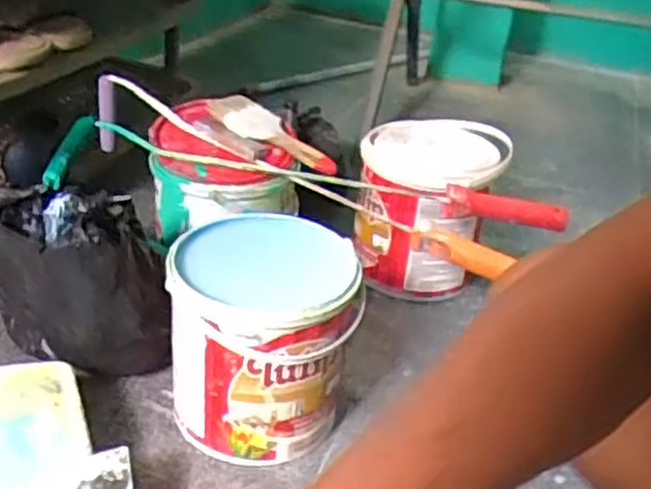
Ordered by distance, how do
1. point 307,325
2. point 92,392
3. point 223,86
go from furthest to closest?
point 223,86
point 92,392
point 307,325

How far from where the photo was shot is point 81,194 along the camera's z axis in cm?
85.3

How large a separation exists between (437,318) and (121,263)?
464 millimetres

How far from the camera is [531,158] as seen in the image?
1.37 meters

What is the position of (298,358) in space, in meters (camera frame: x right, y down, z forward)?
(-0.024, 0.102, 0.651)

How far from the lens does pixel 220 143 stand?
2.890ft

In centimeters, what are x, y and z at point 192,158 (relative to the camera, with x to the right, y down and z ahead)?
(-15.9, -10.2, 85.8)

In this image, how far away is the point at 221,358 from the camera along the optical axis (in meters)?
0.66

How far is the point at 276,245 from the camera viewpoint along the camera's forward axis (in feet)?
2.36

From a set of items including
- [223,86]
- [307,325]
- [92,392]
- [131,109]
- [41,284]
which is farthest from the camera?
[223,86]

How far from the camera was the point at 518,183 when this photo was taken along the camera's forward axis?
4.494ft

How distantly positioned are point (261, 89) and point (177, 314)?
107.4 cm

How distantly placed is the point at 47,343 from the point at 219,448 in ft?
0.75

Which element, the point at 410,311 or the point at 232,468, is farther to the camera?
the point at 410,311

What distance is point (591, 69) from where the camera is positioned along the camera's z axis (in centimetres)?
201.3

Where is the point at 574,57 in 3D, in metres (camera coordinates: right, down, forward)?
(0.679, -0.509, 1.994)

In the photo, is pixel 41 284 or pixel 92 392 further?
pixel 92 392

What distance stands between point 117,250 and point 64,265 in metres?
0.05

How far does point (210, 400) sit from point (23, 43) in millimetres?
538

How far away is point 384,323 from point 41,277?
1.480 ft

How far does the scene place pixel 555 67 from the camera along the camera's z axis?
83.24 inches

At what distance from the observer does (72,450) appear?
2.140 ft

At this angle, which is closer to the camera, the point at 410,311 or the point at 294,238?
the point at 294,238
